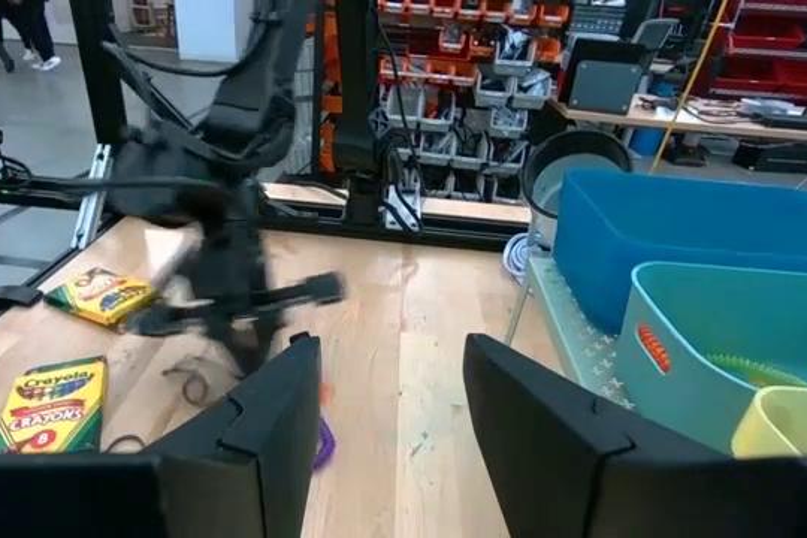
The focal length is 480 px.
Which thirds line could the yellow bin at (788, 423) reach without crossing the centre of the frame: right or left?
A) right
B) left
-> A
Suppose another picture is butted against this photo's left edge. Is the teal bin at (709, 311) nearer that shared border than the opposite edge?
A) yes
B) no
-> B
Pulling the box at (51, 416) toward the side edge of the photo it's closest to: left or right?
A) right
B) left
-> B
If an object sitting exactly at the photo's centre swapped places with the teal bin at (709, 311), which way would the teal bin at (709, 311) move, right or left?
A) left
B) right
-> A
If one sentence says the yellow bin at (788, 423) is not left of centre and another says the yellow bin at (788, 423) is not right of centre, which sentence is wrong, the second or the first?
A) the first
B) the second
-> B
